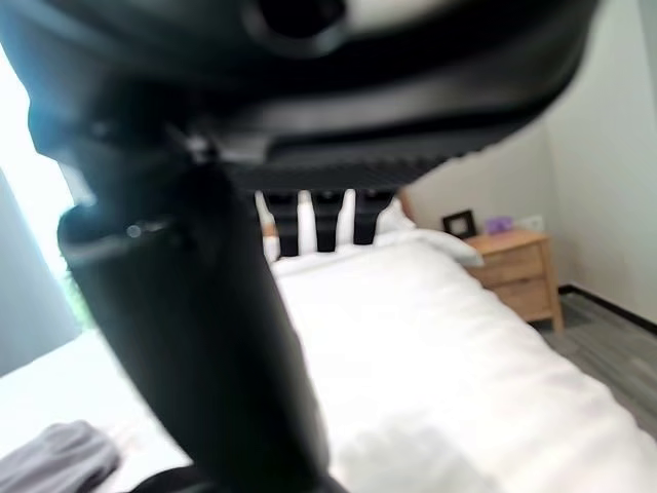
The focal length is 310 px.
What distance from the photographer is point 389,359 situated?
1.247 ft

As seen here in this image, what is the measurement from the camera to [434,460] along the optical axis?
8.87 inches

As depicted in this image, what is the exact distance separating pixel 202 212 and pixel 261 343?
0.032 meters

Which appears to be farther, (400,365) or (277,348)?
(400,365)

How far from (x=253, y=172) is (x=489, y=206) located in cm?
178.1

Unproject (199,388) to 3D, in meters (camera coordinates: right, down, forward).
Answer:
(-0.027, 0.028, 0.066)

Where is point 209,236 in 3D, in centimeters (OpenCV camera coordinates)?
(-2.3, -0.4, 6.2)

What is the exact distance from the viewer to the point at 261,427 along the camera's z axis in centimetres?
7.1

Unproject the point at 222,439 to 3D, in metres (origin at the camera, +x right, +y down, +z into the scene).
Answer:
(-0.024, 0.041, 0.070)

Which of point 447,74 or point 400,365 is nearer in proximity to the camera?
point 447,74

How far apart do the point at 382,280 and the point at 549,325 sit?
1155 millimetres

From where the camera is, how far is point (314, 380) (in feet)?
1.289

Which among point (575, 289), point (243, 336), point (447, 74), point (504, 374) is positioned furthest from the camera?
point (575, 289)

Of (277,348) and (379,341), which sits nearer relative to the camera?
(277,348)

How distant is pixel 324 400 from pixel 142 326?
0.321 metres

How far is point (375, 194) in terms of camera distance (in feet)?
0.348

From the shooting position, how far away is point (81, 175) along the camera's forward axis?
0.172 feet

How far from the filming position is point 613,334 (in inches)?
48.73

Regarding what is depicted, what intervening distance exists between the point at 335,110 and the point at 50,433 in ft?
1.874

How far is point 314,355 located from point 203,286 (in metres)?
0.420

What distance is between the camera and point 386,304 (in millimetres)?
566

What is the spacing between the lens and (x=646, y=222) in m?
1.151

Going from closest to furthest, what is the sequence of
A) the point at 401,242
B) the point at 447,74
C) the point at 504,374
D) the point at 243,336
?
the point at 447,74 < the point at 243,336 < the point at 504,374 < the point at 401,242
